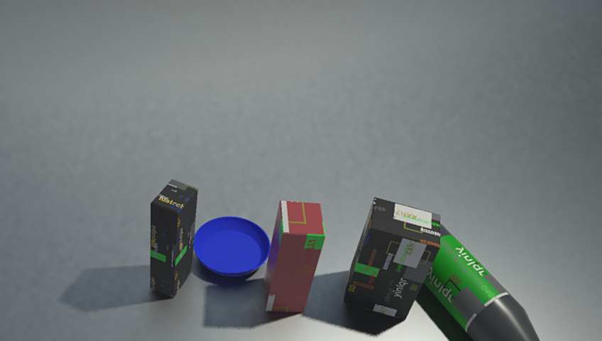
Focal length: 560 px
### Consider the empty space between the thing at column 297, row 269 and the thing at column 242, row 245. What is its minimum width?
about 0.4 cm

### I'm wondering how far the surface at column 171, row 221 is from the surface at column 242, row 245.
about 10.9 cm

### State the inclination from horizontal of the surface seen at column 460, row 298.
about 65°

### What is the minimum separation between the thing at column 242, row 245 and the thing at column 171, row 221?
about 0.6 cm

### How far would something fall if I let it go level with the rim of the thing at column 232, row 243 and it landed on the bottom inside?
about 1.0 cm

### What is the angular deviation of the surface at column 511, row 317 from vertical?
about 67°

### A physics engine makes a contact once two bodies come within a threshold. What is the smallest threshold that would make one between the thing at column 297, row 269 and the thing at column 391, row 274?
about 3.3 cm

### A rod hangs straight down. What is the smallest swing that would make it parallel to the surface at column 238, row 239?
about 90°

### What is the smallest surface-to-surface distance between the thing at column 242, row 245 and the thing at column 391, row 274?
about 6.7 cm

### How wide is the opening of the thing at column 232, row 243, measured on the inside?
about 6.1 cm

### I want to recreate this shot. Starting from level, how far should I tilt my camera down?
about 39°

